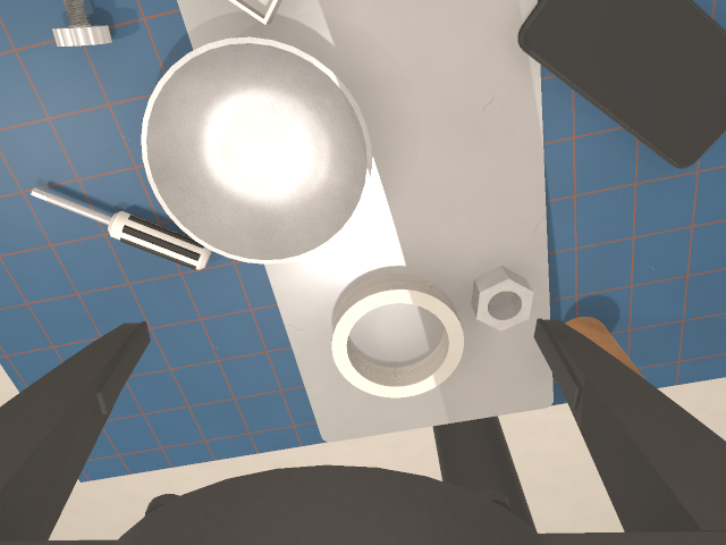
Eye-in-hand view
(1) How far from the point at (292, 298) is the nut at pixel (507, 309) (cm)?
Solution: Straight line: 16.2 centimetres.
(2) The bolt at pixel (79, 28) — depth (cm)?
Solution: The bolt at pixel (79, 28) sits about 27.9 centimetres away.
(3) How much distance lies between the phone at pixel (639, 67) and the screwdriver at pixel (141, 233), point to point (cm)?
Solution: That's roughly 33.0 centimetres.
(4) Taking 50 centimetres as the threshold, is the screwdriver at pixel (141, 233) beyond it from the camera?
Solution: no
